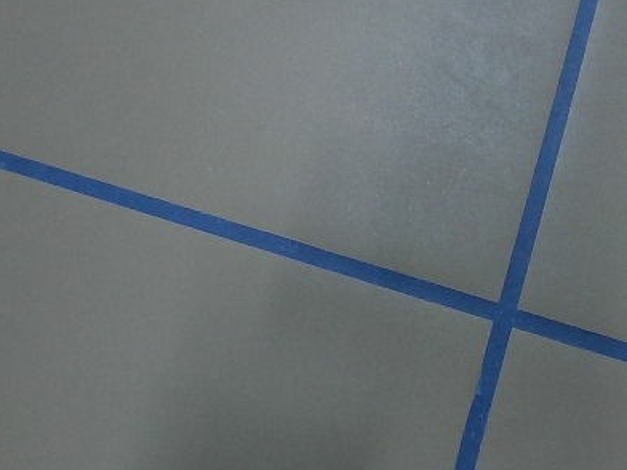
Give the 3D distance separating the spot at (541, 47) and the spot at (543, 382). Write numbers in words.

Nineteen centimetres.

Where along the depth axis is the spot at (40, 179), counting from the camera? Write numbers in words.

Forty-two centimetres.

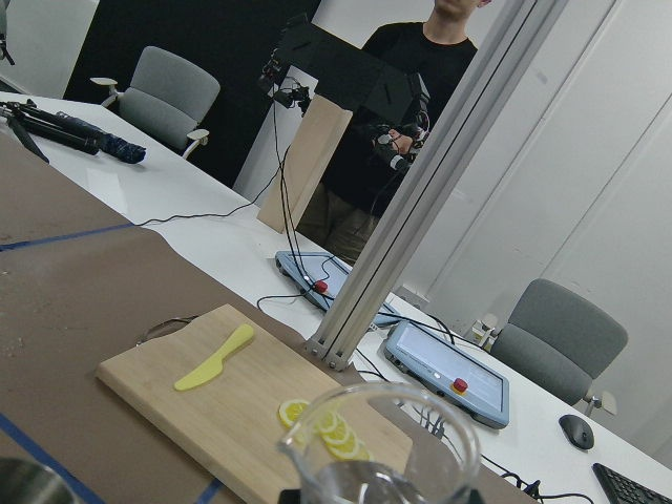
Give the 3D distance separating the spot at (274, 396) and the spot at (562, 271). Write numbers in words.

Two hundred nineteen centimetres.

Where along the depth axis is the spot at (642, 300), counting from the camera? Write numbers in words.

Two hundred thirty-three centimetres.

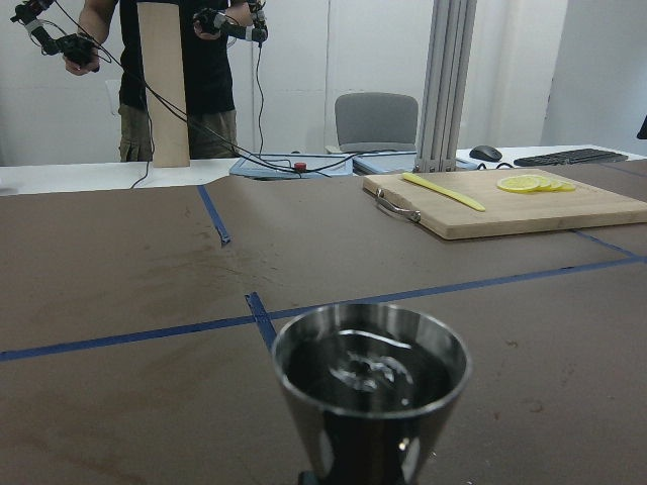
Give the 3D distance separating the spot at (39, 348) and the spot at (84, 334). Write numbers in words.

Three centimetres.

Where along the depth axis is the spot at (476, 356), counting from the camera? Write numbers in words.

Thirty-two centimetres.

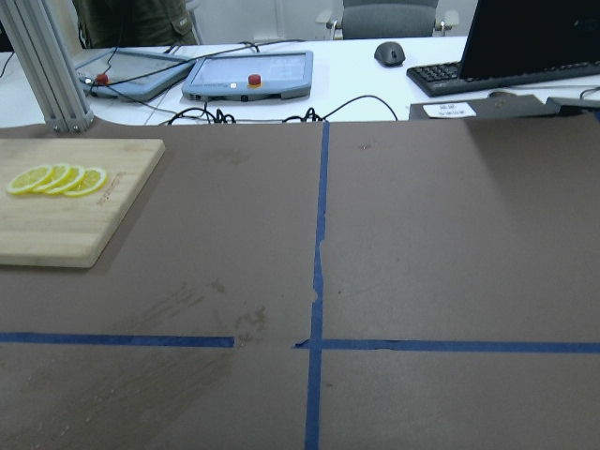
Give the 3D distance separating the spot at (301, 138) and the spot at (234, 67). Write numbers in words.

Fifty-two centimetres.

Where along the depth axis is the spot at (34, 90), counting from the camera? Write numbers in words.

Sixty-three centimetres.

